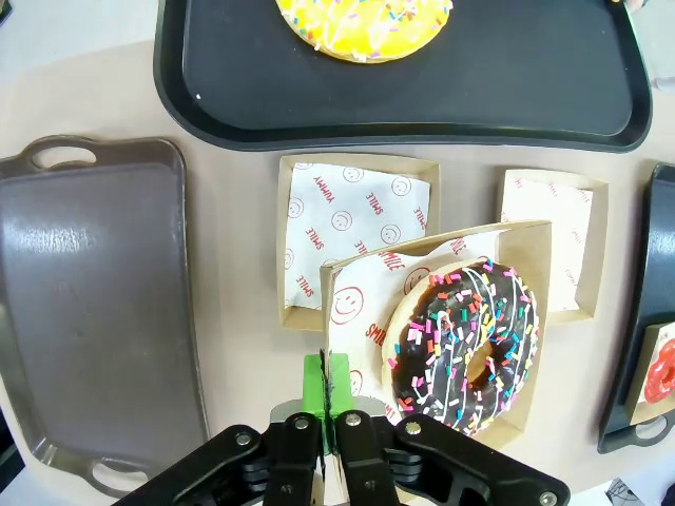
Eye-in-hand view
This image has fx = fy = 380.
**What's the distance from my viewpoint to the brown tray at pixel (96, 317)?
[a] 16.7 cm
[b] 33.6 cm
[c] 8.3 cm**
[b] 33.6 cm

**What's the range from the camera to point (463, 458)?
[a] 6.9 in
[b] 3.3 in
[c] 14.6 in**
[b] 3.3 in

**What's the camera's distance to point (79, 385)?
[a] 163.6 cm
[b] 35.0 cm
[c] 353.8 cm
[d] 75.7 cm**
[b] 35.0 cm

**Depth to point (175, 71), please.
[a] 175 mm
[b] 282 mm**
[b] 282 mm

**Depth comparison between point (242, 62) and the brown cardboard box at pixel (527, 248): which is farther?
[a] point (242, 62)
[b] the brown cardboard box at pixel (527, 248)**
[a] point (242, 62)

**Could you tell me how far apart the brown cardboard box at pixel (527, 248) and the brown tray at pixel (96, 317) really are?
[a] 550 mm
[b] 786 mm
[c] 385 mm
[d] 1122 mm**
[c] 385 mm

